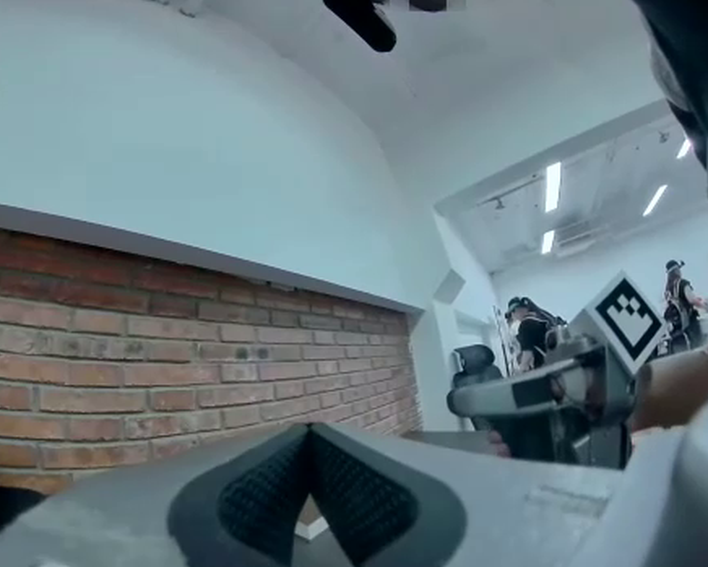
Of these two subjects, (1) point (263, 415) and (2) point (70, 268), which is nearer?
(2) point (70, 268)

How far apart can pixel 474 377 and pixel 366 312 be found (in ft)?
2.498

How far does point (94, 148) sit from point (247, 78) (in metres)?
0.814

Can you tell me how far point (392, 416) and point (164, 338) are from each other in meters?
1.000

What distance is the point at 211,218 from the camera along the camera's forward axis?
499 mm

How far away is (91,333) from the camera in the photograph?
31.4cm

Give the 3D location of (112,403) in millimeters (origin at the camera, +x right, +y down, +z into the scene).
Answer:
(-470, 245, 307)

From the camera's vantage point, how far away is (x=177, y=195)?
1.446 feet

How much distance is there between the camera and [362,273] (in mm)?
971

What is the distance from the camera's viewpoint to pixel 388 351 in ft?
3.957

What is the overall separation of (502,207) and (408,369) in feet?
10.297

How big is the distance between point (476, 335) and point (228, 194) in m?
2.768

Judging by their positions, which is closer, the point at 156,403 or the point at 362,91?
the point at 156,403

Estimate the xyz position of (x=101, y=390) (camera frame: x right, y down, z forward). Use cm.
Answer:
(-48.9, 21.6, 29.8)

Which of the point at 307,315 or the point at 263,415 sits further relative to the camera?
the point at 307,315

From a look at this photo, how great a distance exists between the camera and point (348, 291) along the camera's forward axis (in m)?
0.904

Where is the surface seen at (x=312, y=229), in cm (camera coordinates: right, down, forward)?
(-13.4, -18.1, 80.2)

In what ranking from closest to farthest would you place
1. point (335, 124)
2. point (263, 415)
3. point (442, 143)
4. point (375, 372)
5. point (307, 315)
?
1. point (263, 415)
2. point (307, 315)
3. point (375, 372)
4. point (335, 124)
5. point (442, 143)

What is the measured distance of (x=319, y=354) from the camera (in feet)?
2.706

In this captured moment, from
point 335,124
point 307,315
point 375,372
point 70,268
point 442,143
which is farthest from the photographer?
point 442,143

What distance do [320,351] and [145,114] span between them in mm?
900

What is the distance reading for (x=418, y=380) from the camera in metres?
1.346

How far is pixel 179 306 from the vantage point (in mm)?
496
